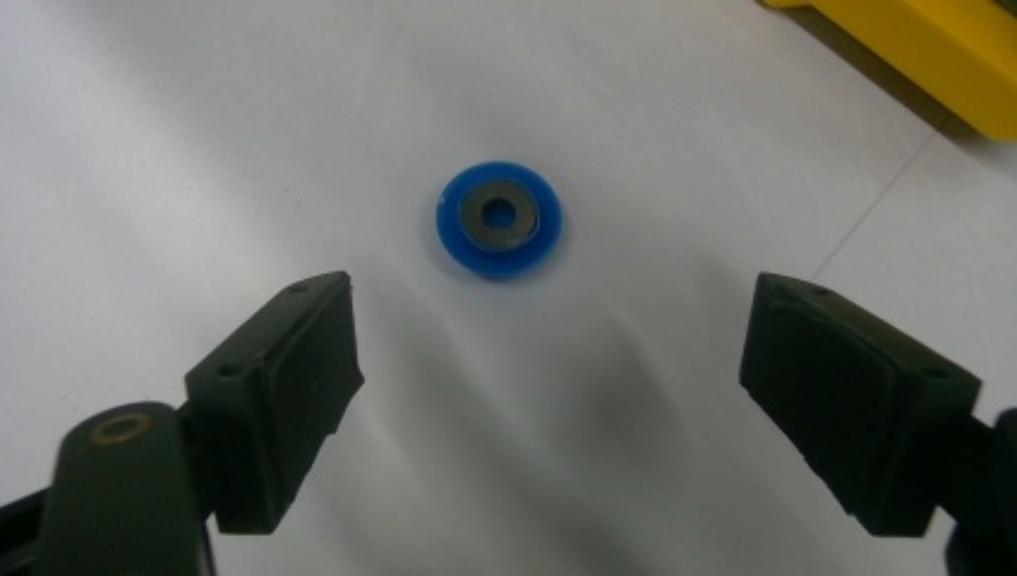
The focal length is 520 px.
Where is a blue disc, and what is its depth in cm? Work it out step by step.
Location: (500, 210)
Endpoints: (456, 177), (539, 260)
Size in the image = sqrt((539 - 456)**2 + (260 - 177)**2) = 117 px
Actual size ~ 2.8 cm
Depth = focal length * actual size / size in the image = 520 * 2.8 / 117 = 12.4 cm
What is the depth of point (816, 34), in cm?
14.9
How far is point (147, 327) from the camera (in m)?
0.117
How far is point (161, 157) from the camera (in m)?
0.129
